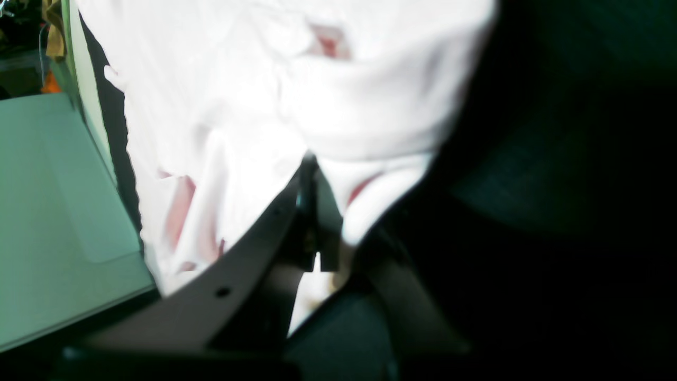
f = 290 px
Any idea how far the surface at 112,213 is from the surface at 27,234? 16.0cm.
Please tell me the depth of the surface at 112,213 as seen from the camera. 70.5cm.
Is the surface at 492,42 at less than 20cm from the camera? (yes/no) Yes.
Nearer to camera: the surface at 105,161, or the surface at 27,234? The surface at 27,234.
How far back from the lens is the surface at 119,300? 63.9cm.
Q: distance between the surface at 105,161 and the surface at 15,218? 21.1cm.
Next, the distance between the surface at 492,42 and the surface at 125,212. 86.5cm.
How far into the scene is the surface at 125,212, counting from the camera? 71.6cm.
